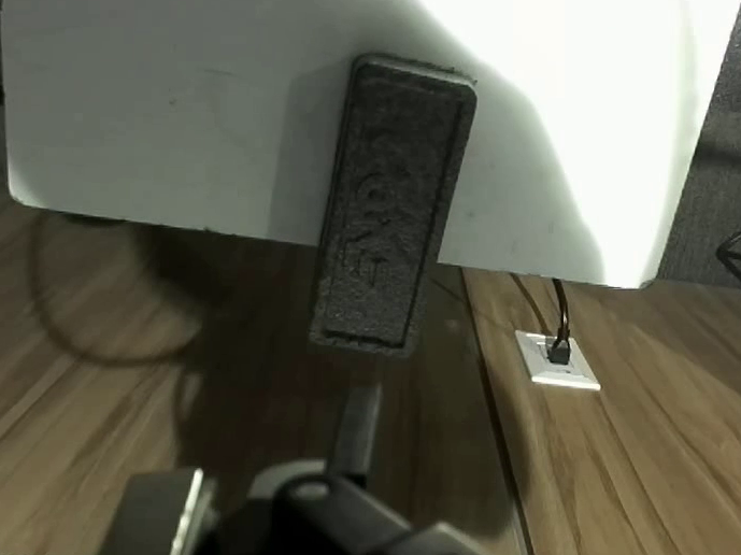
Q1. Tell me if the bar @ 394,204 would slide into a 10 centimetres opening without touching the sides. (yes/no)
A1. yes

Q2. Find the real distance, not the image one, between the bar @ 394,204 and the white outlet plate @ 569,375.
A2. 68.2 centimetres

Q3. What is the distance between the camera and the white outlet plate @ 569,375?
A3. 99.3 centimetres

Q4. What length does the bar @ 394,204 have?
A4. 13.2 centimetres

